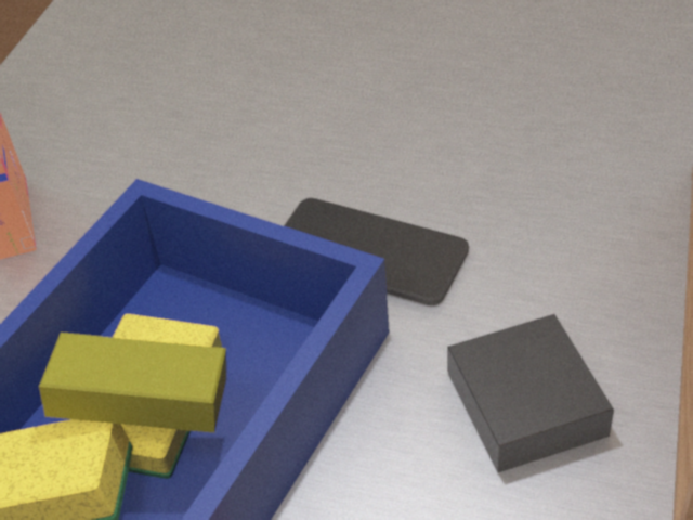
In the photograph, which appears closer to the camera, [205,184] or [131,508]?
[131,508]

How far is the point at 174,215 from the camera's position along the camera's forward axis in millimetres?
773

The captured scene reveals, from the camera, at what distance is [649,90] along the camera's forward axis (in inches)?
36.71

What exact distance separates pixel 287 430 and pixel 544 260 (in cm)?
25.7

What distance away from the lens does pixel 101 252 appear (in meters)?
0.754

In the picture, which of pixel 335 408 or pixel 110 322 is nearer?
pixel 335 408

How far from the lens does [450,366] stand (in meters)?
0.723

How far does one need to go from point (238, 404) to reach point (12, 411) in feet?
0.485

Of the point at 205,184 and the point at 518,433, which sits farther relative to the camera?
the point at 205,184

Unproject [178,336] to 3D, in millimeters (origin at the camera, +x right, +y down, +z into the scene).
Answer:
(-114, 52, 742)

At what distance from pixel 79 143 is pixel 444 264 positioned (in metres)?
0.350

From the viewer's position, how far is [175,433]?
2.268ft

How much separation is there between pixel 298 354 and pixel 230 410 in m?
0.091

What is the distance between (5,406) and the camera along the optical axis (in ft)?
2.327

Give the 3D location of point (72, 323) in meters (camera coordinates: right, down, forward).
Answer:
(-0.188, 0.043, 0.747)

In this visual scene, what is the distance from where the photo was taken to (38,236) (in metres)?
0.864

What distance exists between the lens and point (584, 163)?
0.875m

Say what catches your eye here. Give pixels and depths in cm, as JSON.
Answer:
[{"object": "box", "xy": [528, 392], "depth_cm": 68.6}, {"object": "phone", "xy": [401, 243], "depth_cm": 81.7}, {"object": "block", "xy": [134, 382], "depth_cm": 64.1}]
